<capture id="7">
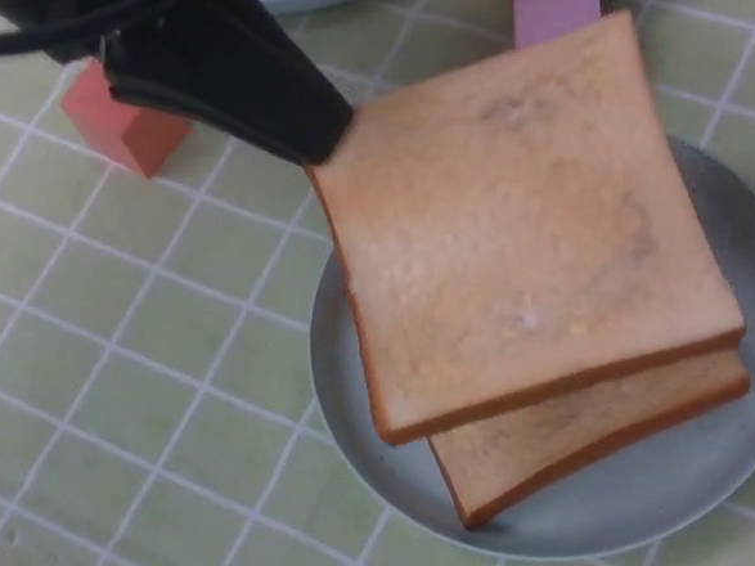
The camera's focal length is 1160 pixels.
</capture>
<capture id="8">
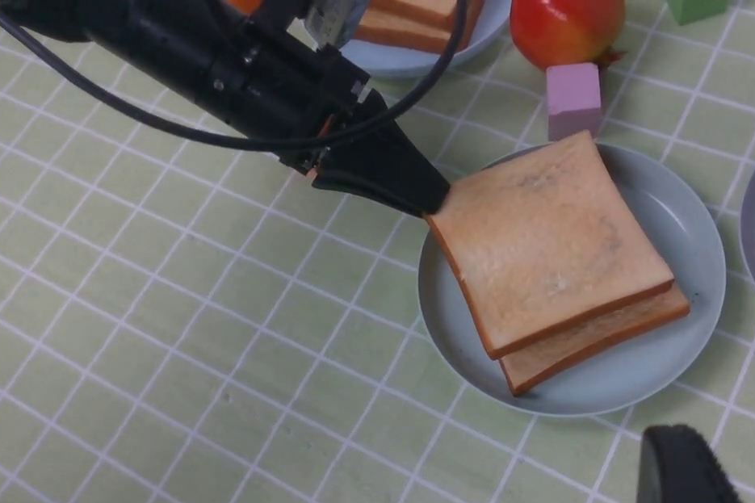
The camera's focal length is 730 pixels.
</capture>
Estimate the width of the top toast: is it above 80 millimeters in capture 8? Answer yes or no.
yes
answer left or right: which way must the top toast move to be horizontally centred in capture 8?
left
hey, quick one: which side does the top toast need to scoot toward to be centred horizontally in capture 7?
left
